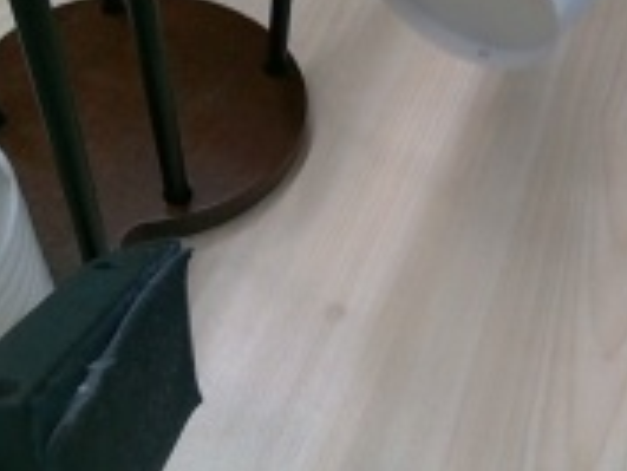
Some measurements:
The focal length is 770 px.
The point at (x=246, y=324) lies at roughly 22.3cm from the camera.
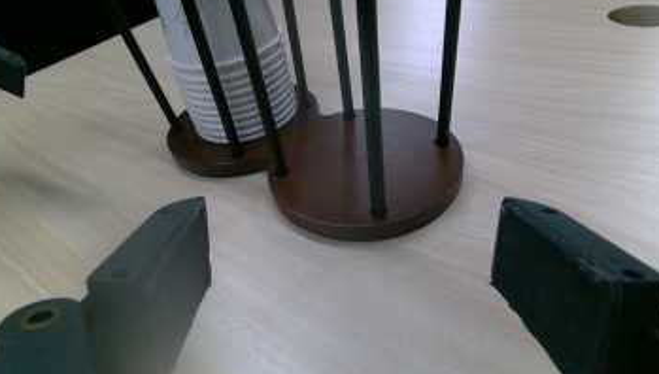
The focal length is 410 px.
The point at (x=27, y=150) lies at roughly 32.3cm from the camera.
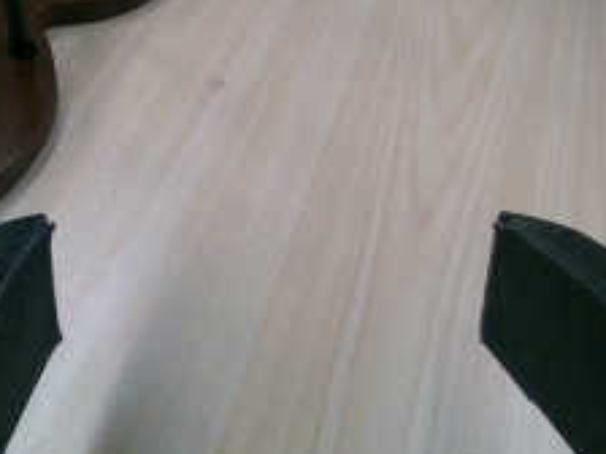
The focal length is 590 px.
The point at (x=382, y=241) lies at roughly 18.4cm from the camera.
